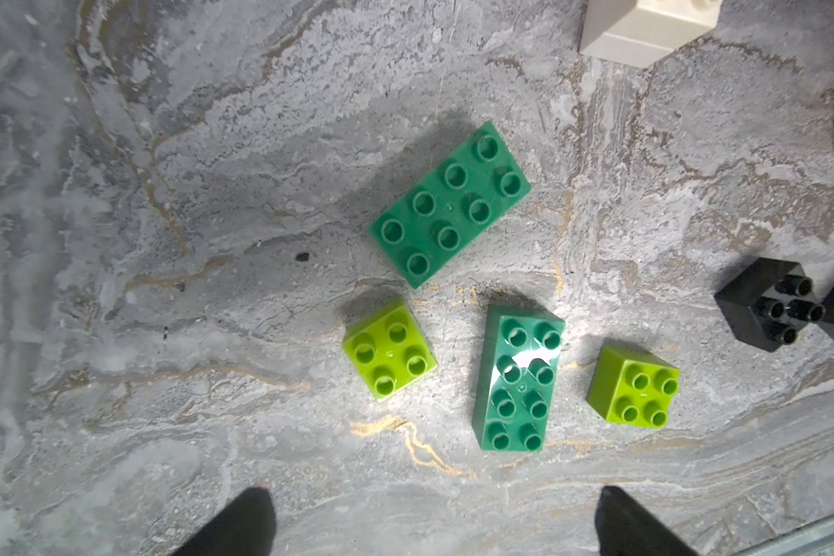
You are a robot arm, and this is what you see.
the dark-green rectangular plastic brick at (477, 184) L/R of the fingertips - right
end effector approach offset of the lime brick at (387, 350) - 68 millimeters
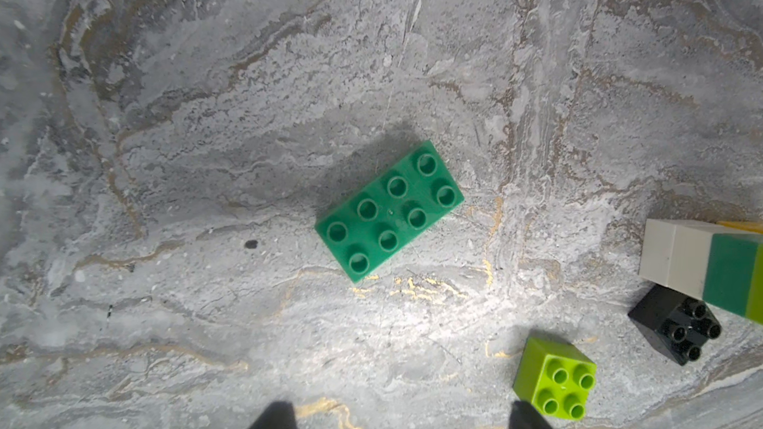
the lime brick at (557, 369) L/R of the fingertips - right
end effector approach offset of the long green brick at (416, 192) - 90 millimeters
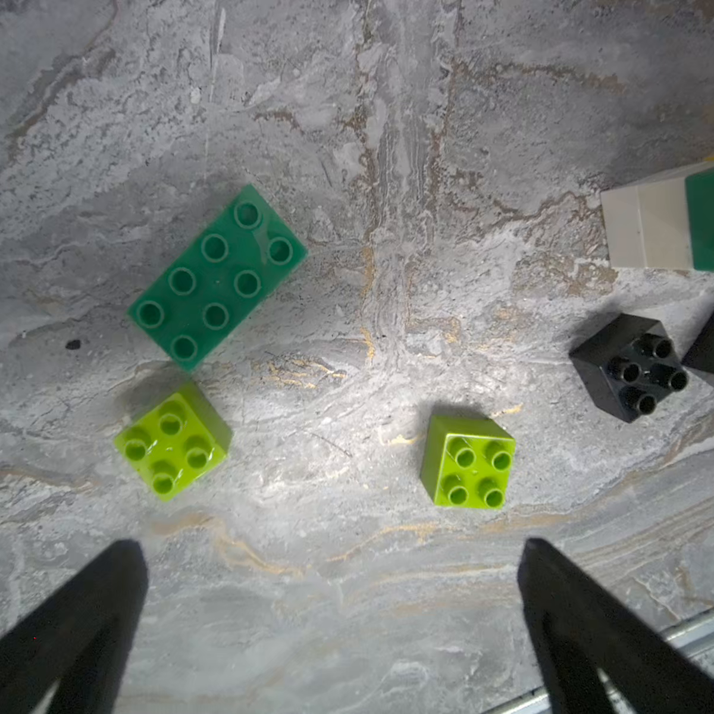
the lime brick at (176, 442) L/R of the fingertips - left
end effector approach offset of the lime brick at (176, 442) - 60 millimeters
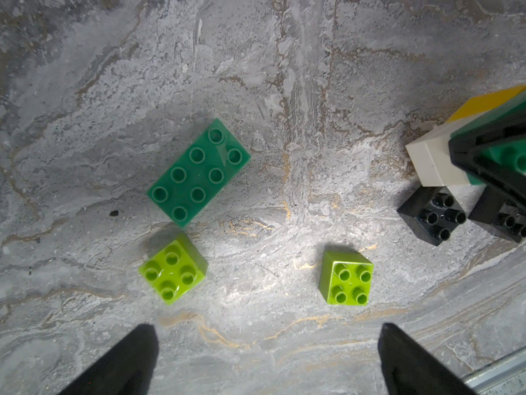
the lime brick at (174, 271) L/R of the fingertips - left
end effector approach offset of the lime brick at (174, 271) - 58 millimeters
